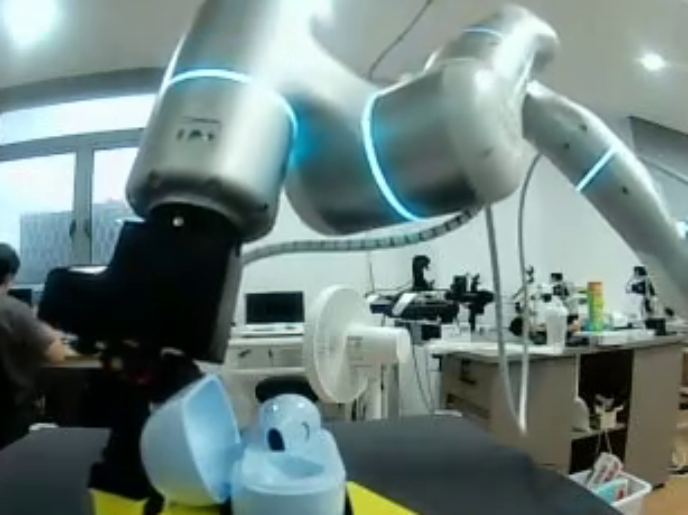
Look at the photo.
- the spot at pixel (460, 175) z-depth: 0.289 metres
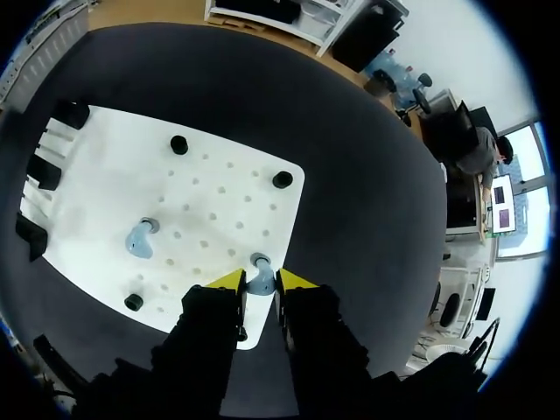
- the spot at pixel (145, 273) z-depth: 0.105 metres
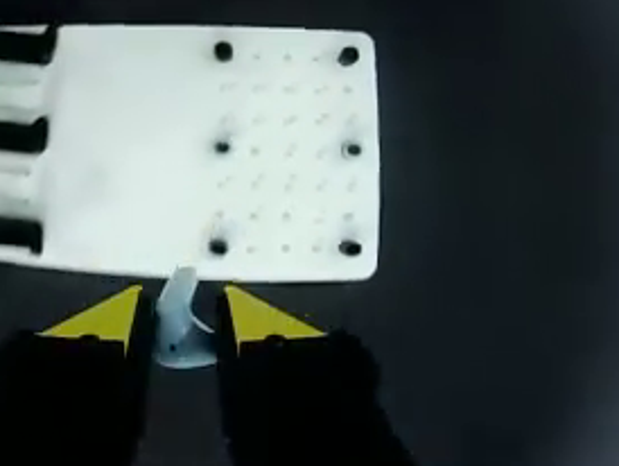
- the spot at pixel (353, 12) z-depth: 0.299 metres
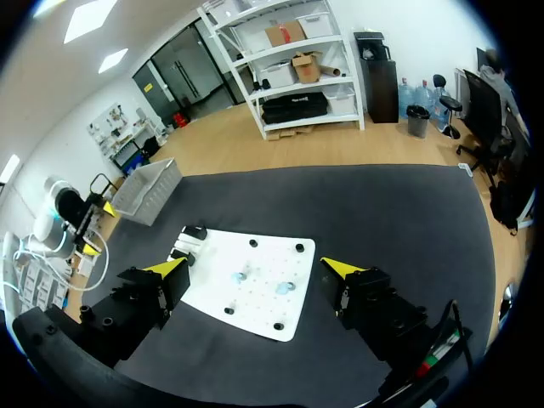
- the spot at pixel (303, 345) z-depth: 0.171 metres
